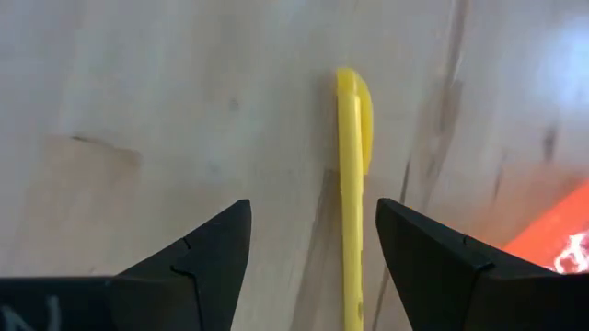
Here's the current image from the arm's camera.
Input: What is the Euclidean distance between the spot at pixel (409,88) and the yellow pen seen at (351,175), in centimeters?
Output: About 5.7 centimeters, straight-line.
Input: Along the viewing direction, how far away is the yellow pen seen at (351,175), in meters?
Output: It's 0.145 meters away.
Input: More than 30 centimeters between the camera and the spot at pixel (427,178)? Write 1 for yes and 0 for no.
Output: 0
